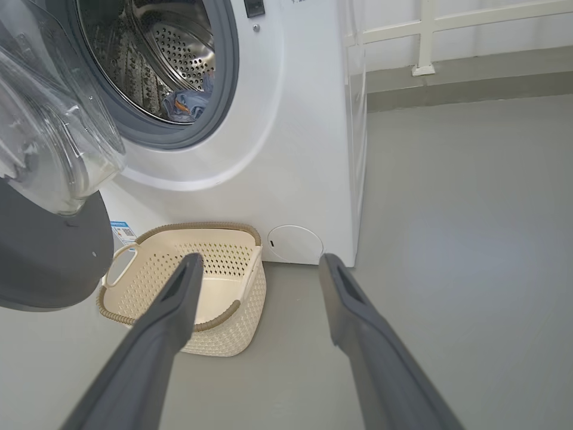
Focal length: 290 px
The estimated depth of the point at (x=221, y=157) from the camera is 469 millimeters.
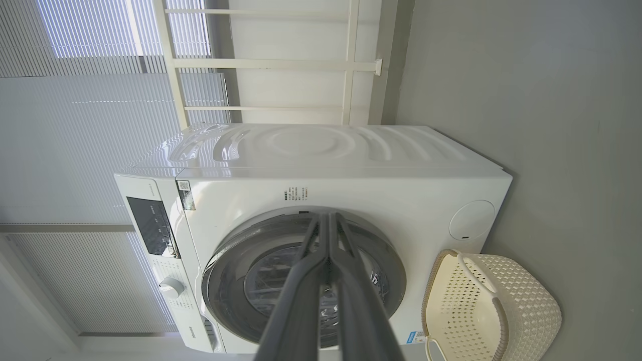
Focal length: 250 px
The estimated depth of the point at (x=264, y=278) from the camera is 565 millimeters.
